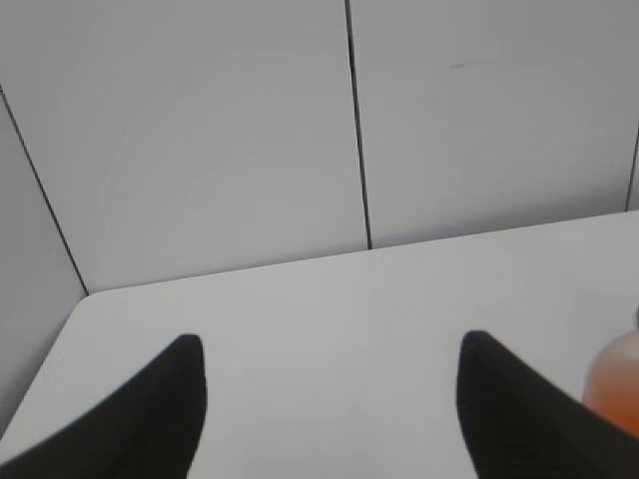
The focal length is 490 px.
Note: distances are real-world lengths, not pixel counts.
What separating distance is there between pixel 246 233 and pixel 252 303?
11.2cm

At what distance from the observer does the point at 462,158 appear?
626 mm

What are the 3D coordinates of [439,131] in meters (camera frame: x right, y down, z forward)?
(0.148, -0.113, 0.605)

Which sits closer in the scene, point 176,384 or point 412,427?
point 176,384

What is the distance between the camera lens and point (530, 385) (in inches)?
3.57

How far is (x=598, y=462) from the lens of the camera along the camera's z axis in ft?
0.224

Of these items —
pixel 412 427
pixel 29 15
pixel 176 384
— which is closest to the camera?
pixel 176 384

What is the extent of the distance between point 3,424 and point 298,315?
1.075ft

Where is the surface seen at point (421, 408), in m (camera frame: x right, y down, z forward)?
(0.087, 0.158, 0.420)

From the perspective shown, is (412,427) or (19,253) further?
(19,253)

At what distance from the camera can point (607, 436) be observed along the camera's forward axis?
0.075 m

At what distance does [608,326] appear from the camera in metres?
0.477

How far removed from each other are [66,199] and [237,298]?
0.249m

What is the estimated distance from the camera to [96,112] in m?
0.567

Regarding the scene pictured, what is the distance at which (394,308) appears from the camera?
21.25 inches

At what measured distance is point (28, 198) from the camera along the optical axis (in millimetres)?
587

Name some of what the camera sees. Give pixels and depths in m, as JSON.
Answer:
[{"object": "meinianda bottle", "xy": [610, 384], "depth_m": 0.203}]

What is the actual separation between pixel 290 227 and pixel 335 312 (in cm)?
15.5
